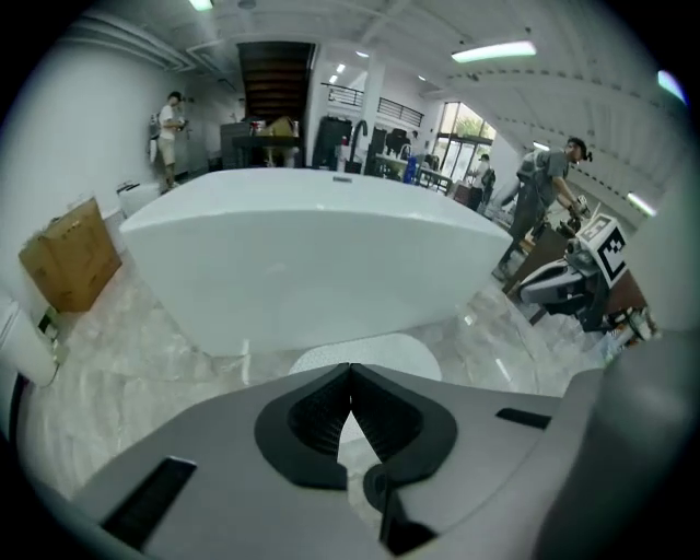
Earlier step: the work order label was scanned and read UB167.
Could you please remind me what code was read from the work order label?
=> UB167
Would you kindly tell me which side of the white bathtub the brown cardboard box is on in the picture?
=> The brown cardboard box is to the left of the white bathtub.
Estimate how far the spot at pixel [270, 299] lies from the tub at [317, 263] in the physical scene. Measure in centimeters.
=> 17.6 centimetres
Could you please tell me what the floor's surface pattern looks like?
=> Grey, marble-like veining
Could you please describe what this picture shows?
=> A wide-angle view past a gripper's closed jaws shows a large white bathtub on a shiny floor in a bright room, with a cardboard box, equipment and a few people around it.
